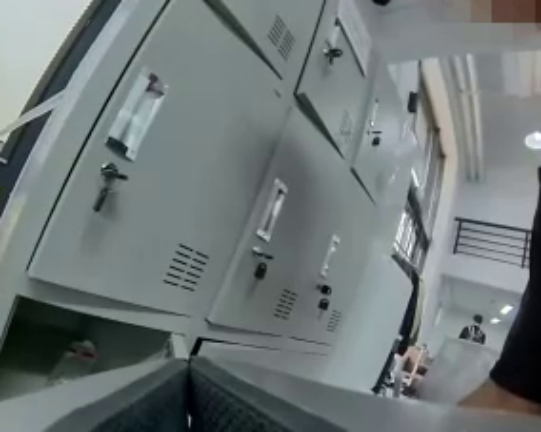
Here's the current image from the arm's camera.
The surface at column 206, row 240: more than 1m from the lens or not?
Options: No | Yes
No
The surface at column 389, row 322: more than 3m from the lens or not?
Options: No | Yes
No
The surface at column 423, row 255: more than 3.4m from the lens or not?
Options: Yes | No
Yes
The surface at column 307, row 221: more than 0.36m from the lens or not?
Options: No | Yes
Yes
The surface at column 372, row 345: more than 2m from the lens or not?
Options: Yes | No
No
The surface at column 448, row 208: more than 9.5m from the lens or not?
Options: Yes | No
No
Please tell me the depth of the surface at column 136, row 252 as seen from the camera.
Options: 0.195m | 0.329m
0.329m
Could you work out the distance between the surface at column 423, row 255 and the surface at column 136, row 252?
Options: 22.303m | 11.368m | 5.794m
5.794m
